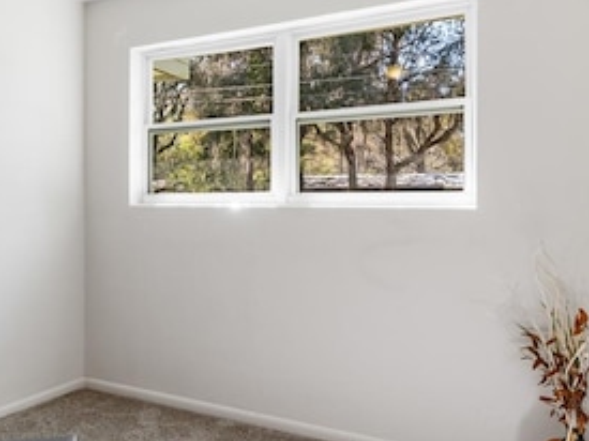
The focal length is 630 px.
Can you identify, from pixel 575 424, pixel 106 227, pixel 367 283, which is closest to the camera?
pixel 575 424

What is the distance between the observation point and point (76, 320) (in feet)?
12.8

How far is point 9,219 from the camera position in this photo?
3359 millimetres

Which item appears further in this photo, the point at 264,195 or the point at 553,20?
the point at 264,195

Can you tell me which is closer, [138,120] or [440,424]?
[440,424]

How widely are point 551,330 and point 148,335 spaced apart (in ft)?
6.92

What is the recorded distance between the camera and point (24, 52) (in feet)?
11.3

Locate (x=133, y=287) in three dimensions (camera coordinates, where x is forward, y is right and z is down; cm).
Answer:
(382, -101, 42)

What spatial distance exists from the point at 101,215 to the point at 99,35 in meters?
1.17

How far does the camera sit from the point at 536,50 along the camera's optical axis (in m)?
3.02

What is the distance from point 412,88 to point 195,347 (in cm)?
183

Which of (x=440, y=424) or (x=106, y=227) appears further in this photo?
(x=106, y=227)

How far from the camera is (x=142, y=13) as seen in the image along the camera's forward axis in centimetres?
377

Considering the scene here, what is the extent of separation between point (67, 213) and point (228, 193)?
3.44 feet

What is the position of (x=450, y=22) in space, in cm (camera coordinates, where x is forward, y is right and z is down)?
(330, 71, -96)

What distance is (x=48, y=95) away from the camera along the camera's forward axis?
3646 mm

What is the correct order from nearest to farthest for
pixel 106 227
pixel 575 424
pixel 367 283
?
1. pixel 575 424
2. pixel 367 283
3. pixel 106 227

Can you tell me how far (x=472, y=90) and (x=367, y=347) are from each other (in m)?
1.32

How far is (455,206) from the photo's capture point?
10.5 feet

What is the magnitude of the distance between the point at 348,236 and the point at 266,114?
2.86 feet

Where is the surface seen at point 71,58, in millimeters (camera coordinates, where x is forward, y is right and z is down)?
(3846, -1437, -1051)

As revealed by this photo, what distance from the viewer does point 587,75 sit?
2946 millimetres

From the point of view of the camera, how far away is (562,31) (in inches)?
117
